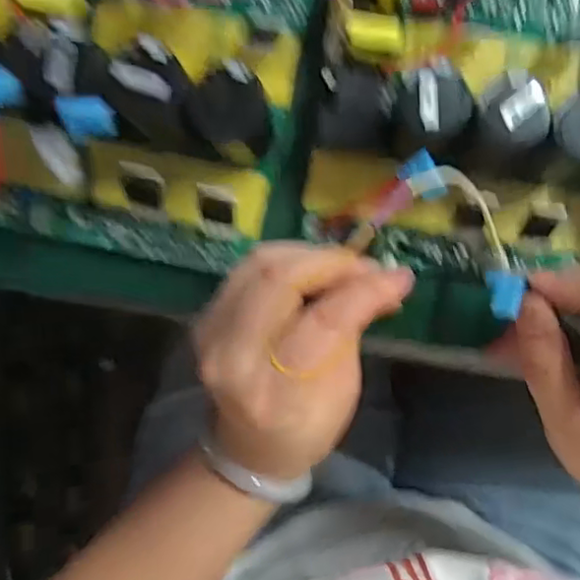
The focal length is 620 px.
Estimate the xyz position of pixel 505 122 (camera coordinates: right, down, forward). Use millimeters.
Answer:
(85, -65, 233)

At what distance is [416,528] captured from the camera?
0.411 meters

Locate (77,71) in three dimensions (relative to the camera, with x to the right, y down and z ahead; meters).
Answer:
(-0.076, -0.080, 0.243)

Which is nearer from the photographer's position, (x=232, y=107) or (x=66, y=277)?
(x=232, y=107)

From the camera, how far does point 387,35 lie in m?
0.265

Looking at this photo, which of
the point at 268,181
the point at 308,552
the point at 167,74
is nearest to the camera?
the point at 167,74

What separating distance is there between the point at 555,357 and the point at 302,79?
0.168 m

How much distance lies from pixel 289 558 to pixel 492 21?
344 mm

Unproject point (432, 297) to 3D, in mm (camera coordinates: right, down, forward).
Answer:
(69, 4, 288)

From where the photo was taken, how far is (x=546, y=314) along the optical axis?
235 mm

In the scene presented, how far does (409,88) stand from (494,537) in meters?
0.328

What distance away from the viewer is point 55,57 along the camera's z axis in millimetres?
241

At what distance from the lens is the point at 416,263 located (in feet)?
0.945

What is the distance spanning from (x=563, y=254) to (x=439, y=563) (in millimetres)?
165

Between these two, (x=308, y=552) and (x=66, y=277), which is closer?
(x=66, y=277)

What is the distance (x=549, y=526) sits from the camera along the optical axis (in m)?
0.471

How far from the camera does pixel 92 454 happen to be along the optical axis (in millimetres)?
863

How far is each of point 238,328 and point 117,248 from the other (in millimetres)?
77

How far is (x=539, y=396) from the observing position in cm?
24.7

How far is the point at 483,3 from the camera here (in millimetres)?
281

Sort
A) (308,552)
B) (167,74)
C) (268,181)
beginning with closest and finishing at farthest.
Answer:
(167,74) → (268,181) → (308,552)

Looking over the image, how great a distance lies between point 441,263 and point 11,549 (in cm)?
60.1
